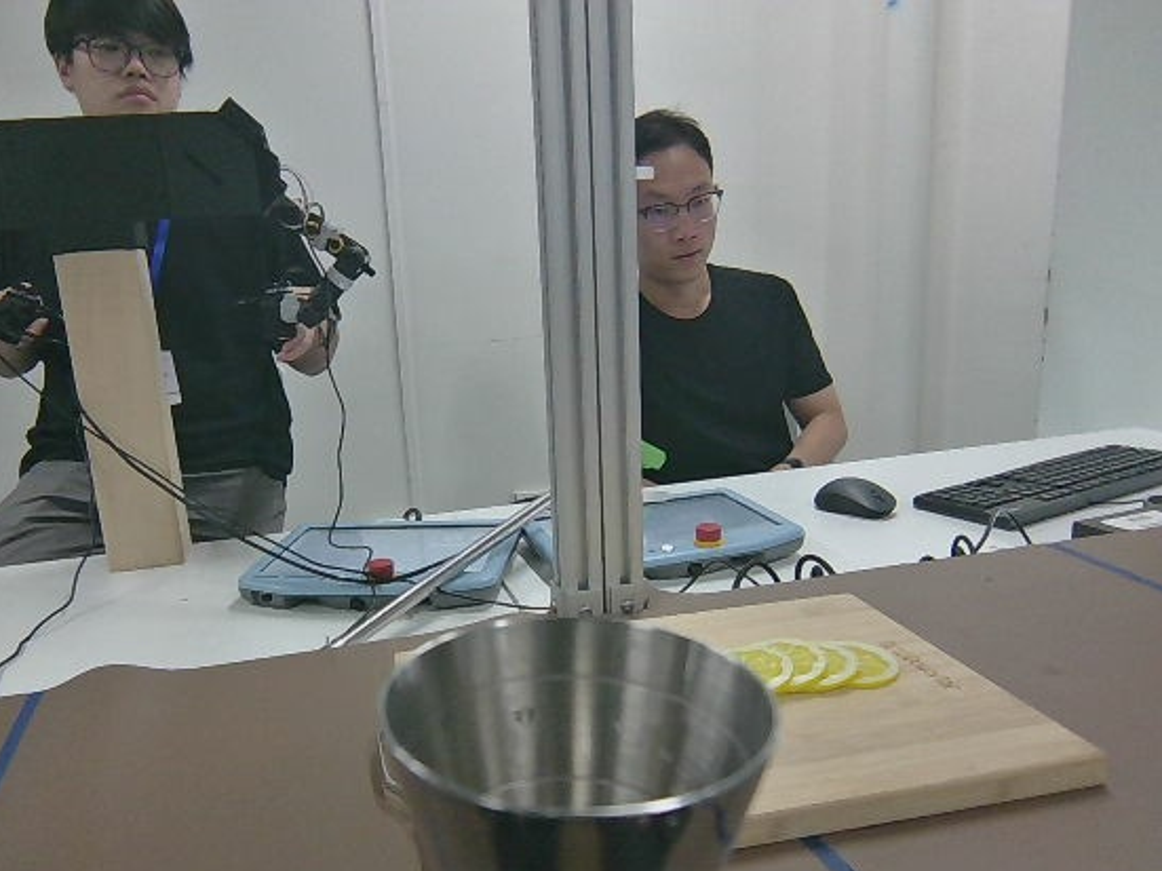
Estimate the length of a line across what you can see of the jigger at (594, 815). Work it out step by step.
Physical size ≈ 3.7 cm
Edges: (410, 815), (743, 815)
Size in pixels = 743 − 410 = 333 px
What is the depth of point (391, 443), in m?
2.632
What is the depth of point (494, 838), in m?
0.100
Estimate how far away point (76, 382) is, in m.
1.192
